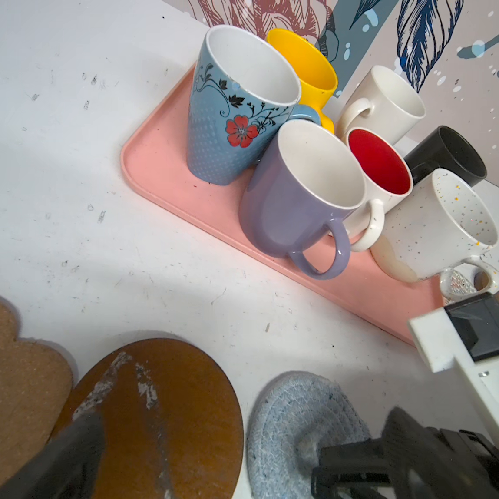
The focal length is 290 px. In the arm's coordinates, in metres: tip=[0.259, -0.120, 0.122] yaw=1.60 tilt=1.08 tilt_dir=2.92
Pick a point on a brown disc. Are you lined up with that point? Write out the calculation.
Brown disc: pixel (170, 429)
Spot straight below the gripper: (165, 437)
Error right in the image ≈ 0.002 m
Error up in the image ≈ 0.004 m
Image right, in the arm's axes = (cos(yaw), sin(yaw)) = (cos(1.60), sin(1.60)) = (-0.029, 1.000)
Image up, in the arm's axes = (-sin(yaw), cos(yaw)) = (-1.000, -0.029)
Move = error right · image right + error up · image up = 0.002 · (-0.029, 1.000) + 0.004 · (-1.000, -0.029) = (-0.004, 0.002) m
Target = tip + move = (0.259, -0.120) + (-0.004, 0.002) = (0.255, -0.118) m
Distance to move = √((-0.004)² + 0.002²) = 0.004 m
Lined up (within 0.02 m)? 0.004 < 0.02, so yes
